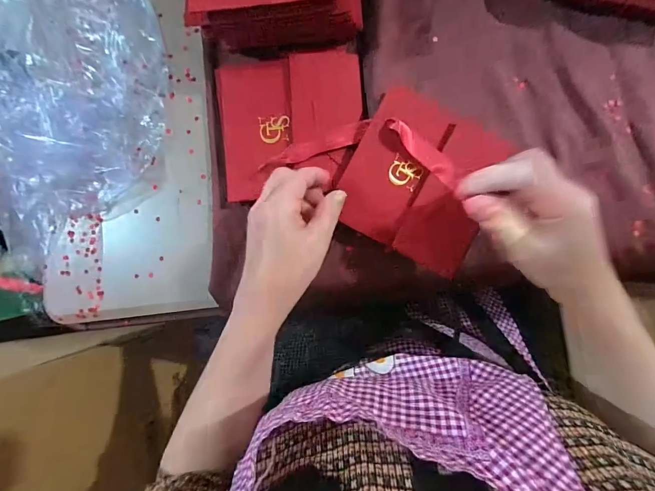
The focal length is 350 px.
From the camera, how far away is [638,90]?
1.111ft

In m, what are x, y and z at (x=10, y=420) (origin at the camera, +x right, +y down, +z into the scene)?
(-0.294, 0.163, 0.326)

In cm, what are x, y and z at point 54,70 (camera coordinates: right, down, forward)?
(-30.5, -19.6, 39.3)

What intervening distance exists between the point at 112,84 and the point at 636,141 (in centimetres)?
53.4

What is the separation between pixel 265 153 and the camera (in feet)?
1.152

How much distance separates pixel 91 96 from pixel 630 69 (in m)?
0.547

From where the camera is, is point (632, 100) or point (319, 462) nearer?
point (319, 462)

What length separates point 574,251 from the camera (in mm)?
246

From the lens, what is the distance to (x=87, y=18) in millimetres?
394

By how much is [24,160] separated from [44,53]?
0.458ft

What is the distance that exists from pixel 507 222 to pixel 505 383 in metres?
0.122

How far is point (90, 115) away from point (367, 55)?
29.4cm

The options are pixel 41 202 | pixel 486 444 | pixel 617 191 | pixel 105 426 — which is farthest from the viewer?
pixel 105 426

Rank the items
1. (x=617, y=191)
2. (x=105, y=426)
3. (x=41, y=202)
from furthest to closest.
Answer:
(x=105, y=426), (x=41, y=202), (x=617, y=191)

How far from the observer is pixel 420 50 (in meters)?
0.355

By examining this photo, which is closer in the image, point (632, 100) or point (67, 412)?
point (632, 100)

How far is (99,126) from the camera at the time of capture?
0.368m

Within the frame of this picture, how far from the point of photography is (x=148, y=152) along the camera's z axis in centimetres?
37.6

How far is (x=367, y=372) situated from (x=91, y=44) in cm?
46.2

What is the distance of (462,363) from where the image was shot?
30.3 cm

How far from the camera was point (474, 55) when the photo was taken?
13.83 inches

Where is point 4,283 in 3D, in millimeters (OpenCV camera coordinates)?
(-602, 70, 656)
